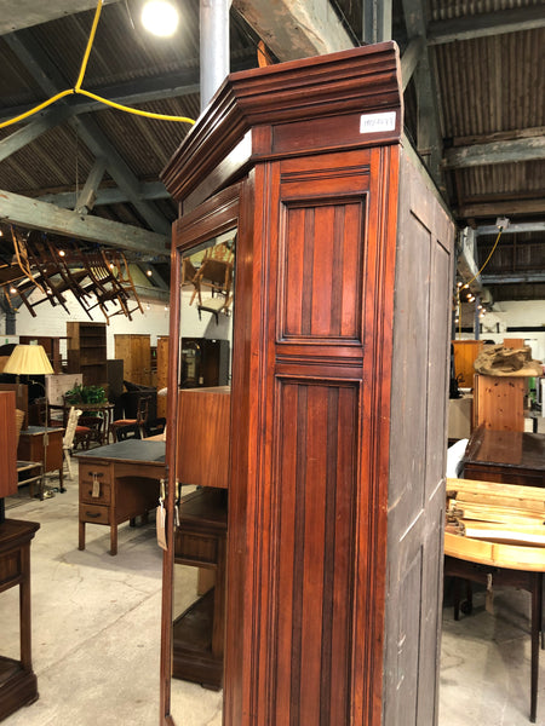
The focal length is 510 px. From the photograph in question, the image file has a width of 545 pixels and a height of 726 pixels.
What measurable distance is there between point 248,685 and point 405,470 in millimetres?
635

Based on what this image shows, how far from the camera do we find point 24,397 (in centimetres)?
618

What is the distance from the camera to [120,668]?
2.76 meters

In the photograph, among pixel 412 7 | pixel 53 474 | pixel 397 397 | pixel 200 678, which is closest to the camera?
pixel 397 397

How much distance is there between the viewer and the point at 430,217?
141 cm

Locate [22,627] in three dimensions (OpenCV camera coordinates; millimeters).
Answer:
(-1214, 1284, 2459)

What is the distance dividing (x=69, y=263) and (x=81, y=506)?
15.7 ft

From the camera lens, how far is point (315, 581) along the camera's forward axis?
1.15 m

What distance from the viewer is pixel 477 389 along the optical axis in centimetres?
504

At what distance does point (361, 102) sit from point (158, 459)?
3.72 meters

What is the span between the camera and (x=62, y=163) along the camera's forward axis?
774 centimetres

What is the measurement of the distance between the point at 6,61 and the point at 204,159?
632 centimetres

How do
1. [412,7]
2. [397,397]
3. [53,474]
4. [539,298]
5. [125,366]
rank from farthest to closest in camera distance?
[539,298] → [125,366] → [53,474] → [412,7] → [397,397]

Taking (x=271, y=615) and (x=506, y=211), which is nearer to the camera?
(x=271, y=615)

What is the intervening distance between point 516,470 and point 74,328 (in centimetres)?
954

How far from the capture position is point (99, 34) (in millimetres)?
5609

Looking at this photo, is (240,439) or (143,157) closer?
(240,439)

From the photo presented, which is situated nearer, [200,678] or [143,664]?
[200,678]

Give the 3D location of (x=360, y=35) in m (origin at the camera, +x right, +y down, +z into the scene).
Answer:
(0.82, -3.04, 4.70)

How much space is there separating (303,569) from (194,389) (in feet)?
2.35

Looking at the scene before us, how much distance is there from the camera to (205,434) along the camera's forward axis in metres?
1.60

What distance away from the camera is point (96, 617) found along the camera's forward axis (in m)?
3.29

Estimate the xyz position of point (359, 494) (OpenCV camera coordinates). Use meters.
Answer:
(0.19, 0.28, 1.09)
